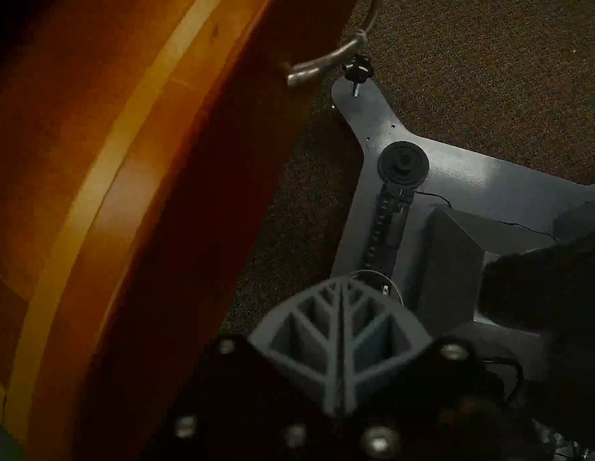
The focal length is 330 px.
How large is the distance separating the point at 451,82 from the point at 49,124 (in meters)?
0.805

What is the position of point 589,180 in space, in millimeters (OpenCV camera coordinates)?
(696, -109, 631)

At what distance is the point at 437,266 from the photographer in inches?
19.07

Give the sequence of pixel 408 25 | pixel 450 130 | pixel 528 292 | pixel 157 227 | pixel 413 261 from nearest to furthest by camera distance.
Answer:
pixel 157 227, pixel 528 292, pixel 413 261, pixel 450 130, pixel 408 25

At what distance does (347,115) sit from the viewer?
0.623 meters

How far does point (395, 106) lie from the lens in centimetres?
71.9

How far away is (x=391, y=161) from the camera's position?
22.98 inches

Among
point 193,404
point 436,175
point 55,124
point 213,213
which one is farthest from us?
point 436,175

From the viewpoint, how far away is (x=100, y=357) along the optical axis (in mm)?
88

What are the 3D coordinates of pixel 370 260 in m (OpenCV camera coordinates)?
(0.120, 0.053, 0.531)

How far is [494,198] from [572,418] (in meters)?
0.379

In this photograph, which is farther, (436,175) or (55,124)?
(436,175)

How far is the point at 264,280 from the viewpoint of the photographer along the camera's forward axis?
0.674m

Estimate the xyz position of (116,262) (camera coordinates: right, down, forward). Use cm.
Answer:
(-5.0, 0.9, 9.1)

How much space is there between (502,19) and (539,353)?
86.7 cm

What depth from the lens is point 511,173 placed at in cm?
56.0

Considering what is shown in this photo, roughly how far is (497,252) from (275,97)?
42.5 centimetres

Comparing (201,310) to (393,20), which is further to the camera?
(393,20)

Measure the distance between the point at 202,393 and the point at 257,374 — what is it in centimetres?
1.2

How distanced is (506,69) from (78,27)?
899 millimetres

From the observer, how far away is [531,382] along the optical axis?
1.430ft

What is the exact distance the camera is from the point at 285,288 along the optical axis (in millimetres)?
666

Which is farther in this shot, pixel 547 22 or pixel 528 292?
pixel 547 22
